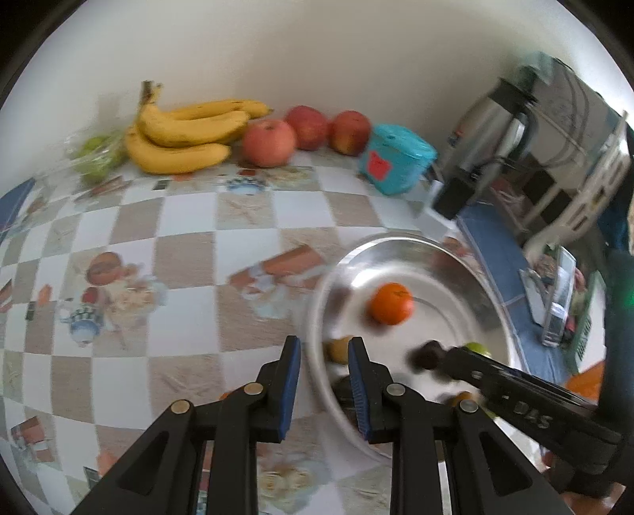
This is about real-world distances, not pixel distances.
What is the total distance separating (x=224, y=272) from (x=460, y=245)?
32.7cm

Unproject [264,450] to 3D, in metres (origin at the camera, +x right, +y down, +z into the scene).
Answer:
(-0.043, 0.131, 0.149)

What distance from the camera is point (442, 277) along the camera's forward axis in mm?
268

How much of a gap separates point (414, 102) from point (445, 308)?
0.418 metres

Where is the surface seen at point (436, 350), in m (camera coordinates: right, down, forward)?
(0.106, 0.066, 0.201)

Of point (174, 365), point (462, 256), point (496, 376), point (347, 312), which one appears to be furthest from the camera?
point (462, 256)

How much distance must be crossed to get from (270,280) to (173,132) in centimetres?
23.4

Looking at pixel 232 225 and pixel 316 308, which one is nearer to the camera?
pixel 316 308

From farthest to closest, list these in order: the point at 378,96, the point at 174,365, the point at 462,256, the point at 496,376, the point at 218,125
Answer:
the point at 378,96, the point at 462,256, the point at 218,125, the point at 174,365, the point at 496,376

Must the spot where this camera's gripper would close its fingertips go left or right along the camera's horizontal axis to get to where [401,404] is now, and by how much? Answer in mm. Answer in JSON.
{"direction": "right", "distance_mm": 26}

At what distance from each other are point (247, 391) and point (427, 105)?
0.571 m

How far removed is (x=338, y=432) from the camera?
168mm

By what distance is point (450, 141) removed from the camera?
14.25 inches

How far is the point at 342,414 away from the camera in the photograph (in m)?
0.148

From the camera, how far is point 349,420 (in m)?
0.152

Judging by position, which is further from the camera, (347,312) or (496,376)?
(347,312)

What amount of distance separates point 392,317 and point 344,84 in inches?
15.80

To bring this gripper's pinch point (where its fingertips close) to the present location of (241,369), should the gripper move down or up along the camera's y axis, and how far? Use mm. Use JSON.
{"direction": "down", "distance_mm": 38}

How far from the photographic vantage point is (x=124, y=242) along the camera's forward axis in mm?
199

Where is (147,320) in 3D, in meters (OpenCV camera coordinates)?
(-0.154, 0.037, 0.174)

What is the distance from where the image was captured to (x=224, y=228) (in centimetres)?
23.7

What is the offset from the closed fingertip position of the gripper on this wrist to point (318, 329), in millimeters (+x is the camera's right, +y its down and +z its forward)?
(-1, 3, 47)

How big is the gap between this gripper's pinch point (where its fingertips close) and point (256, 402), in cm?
6.5

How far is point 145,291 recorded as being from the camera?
0.185 m

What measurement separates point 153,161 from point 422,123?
0.518 m

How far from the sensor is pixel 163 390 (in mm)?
150

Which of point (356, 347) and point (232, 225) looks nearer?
point (356, 347)
